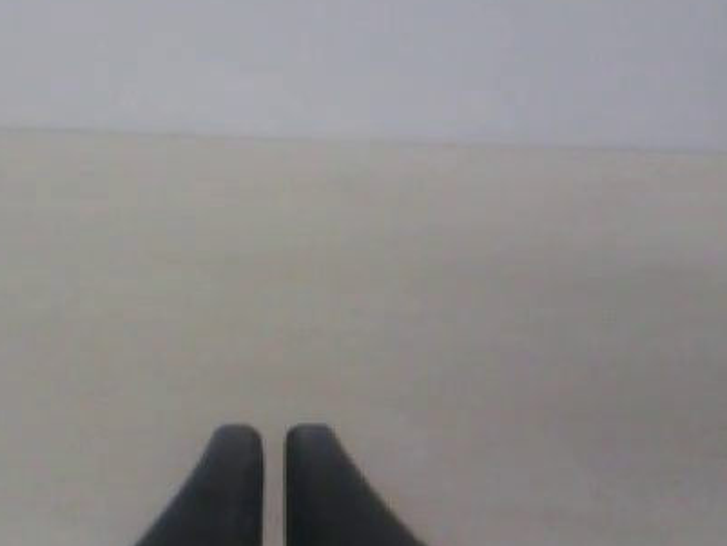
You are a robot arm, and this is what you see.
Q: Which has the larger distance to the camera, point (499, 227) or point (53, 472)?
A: Point (499, 227)
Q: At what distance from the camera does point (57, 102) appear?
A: 67.1 centimetres
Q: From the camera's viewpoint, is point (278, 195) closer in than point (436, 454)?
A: No
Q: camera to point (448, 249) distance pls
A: 54.8 centimetres
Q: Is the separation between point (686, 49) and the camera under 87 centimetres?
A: Yes
